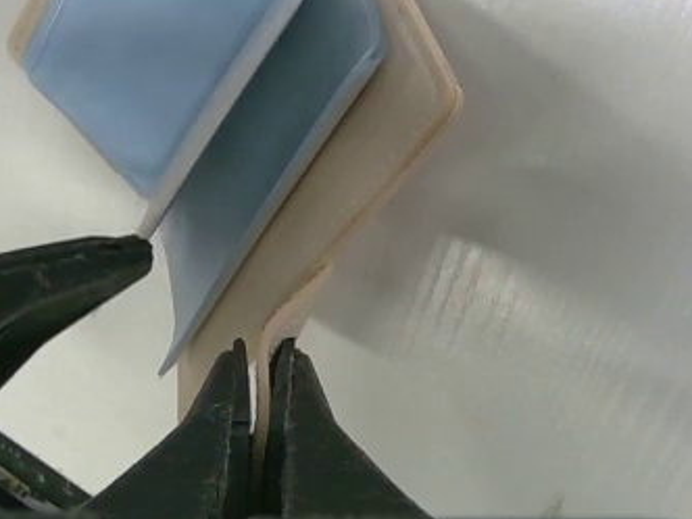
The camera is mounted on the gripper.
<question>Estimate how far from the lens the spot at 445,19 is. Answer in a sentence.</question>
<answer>From the lens, the spot at 445,19 is about 194 millimeters away.</answer>
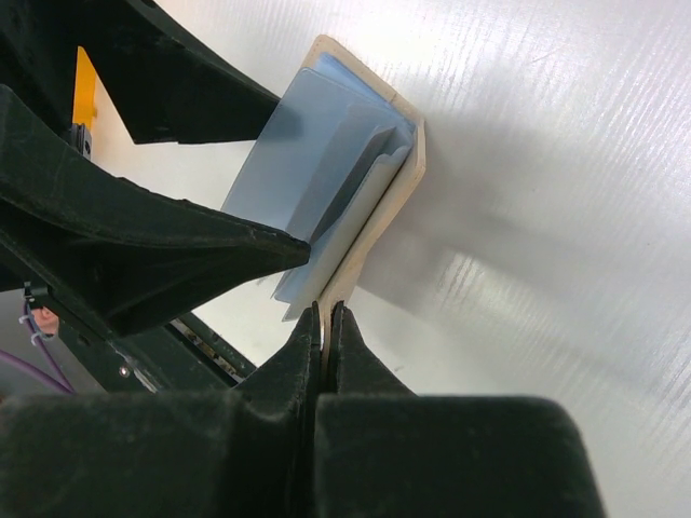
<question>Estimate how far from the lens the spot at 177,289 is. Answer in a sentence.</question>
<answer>From the lens, the spot at 177,289 is about 159 millimeters away.</answer>
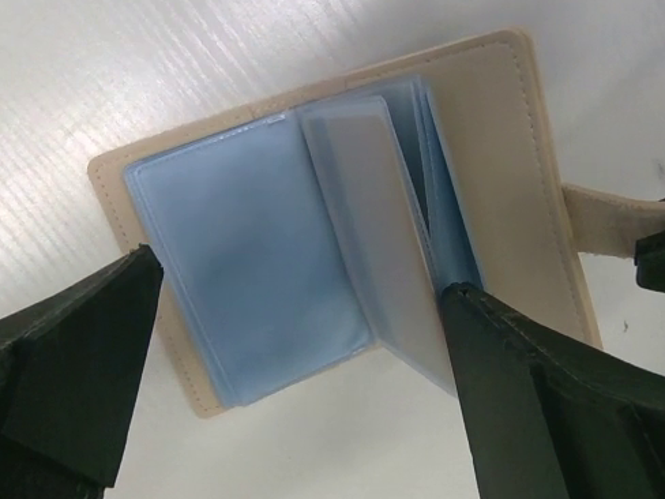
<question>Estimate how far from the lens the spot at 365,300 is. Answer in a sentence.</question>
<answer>From the lens, the spot at 365,300 is about 194 millimeters away.</answer>
